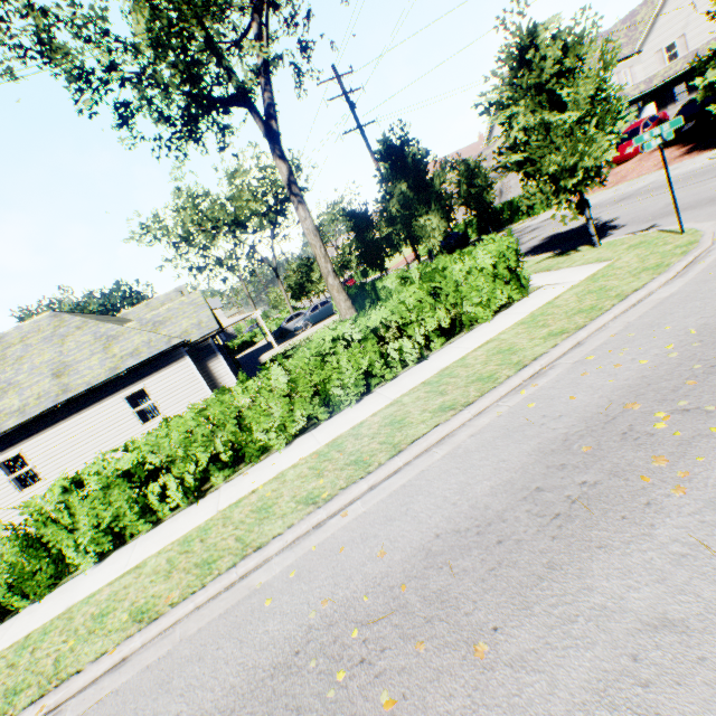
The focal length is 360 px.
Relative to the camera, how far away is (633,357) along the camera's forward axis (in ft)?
16.8

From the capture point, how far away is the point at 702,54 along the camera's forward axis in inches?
1173

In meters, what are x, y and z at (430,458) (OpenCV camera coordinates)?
(1.06, 1.47, 5.25)

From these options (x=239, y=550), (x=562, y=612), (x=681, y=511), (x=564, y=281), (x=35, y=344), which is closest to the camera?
(x=562, y=612)

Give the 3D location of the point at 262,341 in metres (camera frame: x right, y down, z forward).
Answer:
(-11.66, -1.98, 43.66)

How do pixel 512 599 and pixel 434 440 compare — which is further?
pixel 434 440

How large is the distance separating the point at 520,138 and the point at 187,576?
12.6 metres

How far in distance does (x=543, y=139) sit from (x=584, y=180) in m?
1.66

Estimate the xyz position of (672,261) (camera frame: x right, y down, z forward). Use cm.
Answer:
(642, -197, 729)

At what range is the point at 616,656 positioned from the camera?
7.50 feet

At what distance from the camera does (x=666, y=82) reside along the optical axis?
33188mm

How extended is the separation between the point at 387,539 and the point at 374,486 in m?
1.13

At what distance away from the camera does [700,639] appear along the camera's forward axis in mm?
2178

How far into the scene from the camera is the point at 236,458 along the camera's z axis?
9219mm

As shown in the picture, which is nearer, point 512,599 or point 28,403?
point 512,599

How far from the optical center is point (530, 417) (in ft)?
16.4

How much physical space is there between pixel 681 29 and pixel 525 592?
4870 cm

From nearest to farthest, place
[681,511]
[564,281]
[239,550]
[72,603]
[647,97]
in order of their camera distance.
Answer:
[681,511] → [239,550] → [72,603] → [564,281] → [647,97]

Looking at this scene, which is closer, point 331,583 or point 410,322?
point 331,583

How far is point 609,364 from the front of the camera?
5270mm

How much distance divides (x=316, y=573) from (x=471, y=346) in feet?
19.2

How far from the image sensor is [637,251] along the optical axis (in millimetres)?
8891

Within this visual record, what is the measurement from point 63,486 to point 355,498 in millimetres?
6157
